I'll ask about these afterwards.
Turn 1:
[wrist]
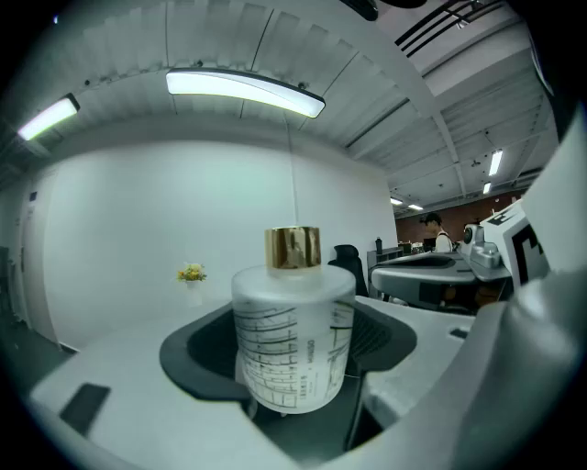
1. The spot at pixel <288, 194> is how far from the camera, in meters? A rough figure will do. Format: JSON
{"estimate_m": 1.3}
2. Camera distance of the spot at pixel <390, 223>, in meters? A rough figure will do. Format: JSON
{"estimate_m": 2.1}
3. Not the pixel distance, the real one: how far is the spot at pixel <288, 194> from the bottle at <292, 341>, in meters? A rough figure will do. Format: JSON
{"estimate_m": 1.4}
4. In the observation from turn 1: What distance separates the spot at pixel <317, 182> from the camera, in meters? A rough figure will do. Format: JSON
{"estimate_m": 1.5}
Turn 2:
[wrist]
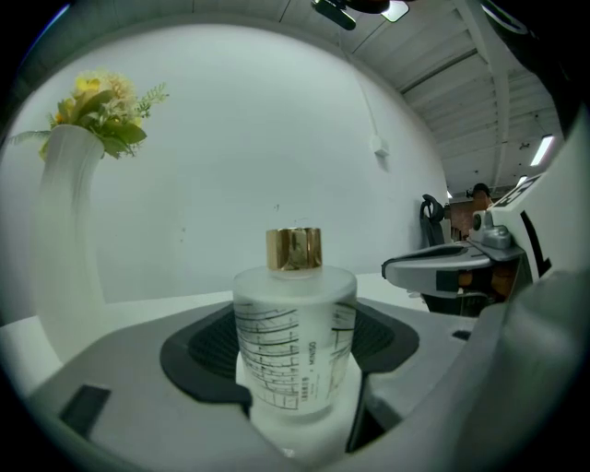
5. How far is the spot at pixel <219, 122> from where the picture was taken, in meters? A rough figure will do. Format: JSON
{"estimate_m": 0.3}
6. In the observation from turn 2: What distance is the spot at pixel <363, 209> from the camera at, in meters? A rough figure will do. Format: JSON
{"estimate_m": 0.5}
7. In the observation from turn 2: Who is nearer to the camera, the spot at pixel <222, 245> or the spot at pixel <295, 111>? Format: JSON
{"estimate": "spot at pixel <222, 245>"}
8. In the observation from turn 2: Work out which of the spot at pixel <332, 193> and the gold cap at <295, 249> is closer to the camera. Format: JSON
{"estimate": "gold cap at <295, 249>"}
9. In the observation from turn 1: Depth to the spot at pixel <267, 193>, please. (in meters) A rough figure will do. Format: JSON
{"estimate_m": 1.2}
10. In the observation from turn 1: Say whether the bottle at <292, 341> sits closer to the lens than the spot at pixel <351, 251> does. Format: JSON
{"estimate": true}
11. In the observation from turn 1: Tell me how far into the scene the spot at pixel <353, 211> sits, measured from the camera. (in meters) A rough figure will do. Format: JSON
{"estimate_m": 1.7}
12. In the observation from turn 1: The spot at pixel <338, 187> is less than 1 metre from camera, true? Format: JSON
{"estimate": false}
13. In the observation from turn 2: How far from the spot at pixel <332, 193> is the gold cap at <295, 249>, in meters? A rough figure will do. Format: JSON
{"estimate_m": 0.5}
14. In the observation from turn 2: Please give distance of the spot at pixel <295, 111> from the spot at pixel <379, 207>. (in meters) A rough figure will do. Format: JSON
{"estimate_m": 0.5}
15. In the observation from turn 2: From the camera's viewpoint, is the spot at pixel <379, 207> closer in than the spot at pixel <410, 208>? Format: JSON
{"estimate": true}
